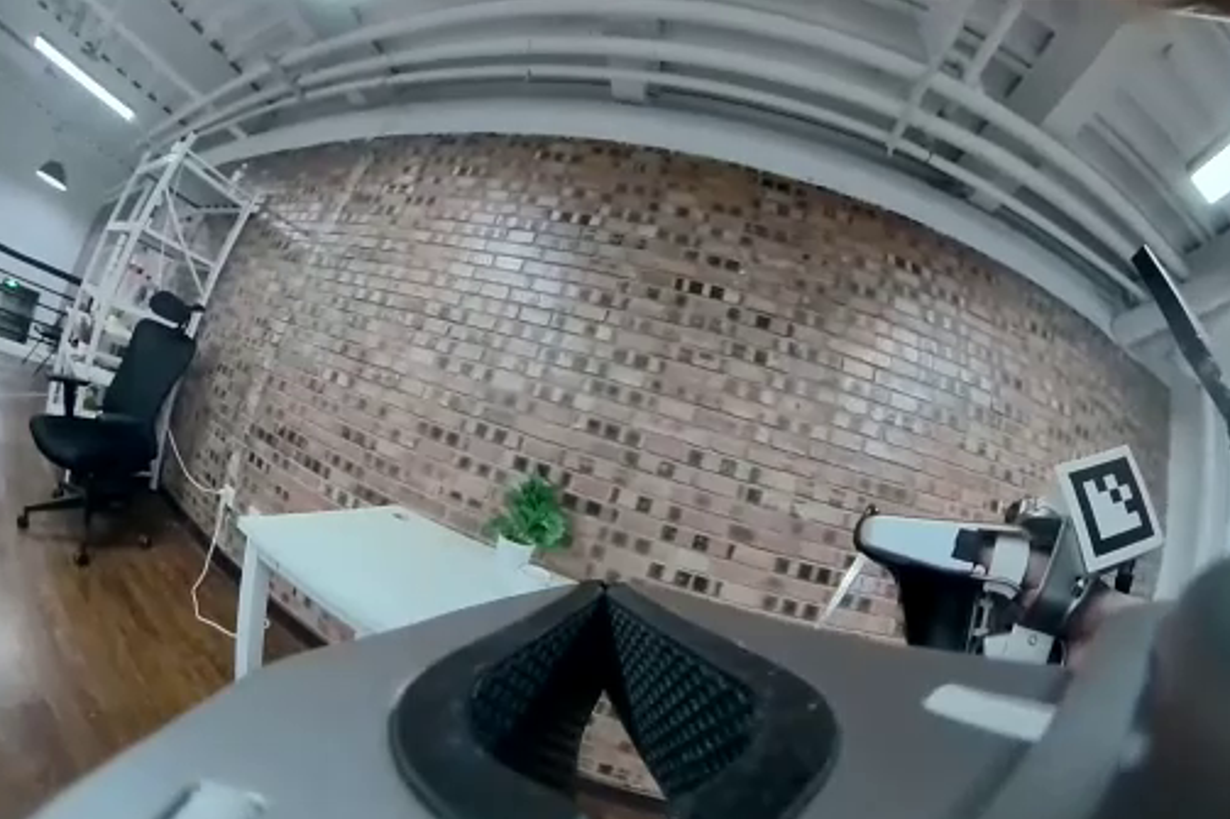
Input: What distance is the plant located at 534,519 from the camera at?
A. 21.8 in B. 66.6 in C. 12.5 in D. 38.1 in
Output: D
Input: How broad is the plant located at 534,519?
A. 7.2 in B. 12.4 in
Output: A
